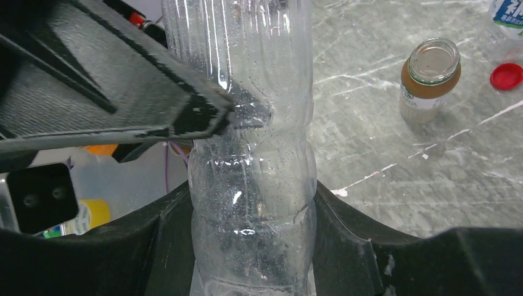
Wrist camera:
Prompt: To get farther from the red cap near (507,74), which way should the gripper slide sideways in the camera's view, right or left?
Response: Left.

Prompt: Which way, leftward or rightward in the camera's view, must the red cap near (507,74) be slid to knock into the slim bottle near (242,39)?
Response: Leftward.

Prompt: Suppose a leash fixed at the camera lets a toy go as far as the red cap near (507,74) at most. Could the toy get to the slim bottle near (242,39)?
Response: Yes.

